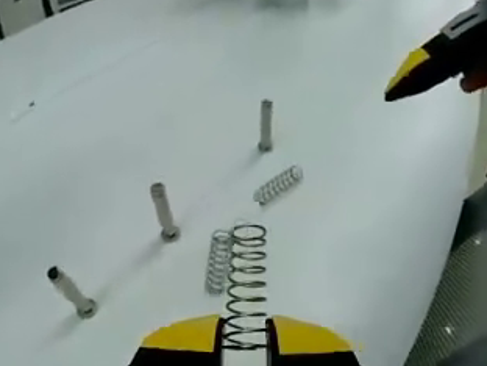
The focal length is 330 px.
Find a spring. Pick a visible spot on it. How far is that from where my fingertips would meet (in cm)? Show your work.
Where the fingertips would meet: at (260, 321), depth ~ 11.6 cm
Spring: at (245, 279), depth ~ 24.5 cm
Ahead = object depth - fingertip depth = 24.5 - 11.6 = 12.9 cm
Right of the fingertips ~ -0.7 cm
Down from the fingertips ~ 2.8 cm
Straight-line distance = sqrt(ahead**2 + right**2 + down**2) = sqrt(12.9**2 + (-0.7)**2 + 2.8**2) = 13.2 cm
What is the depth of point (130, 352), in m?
0.20
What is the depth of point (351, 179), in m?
0.32
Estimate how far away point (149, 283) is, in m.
0.24
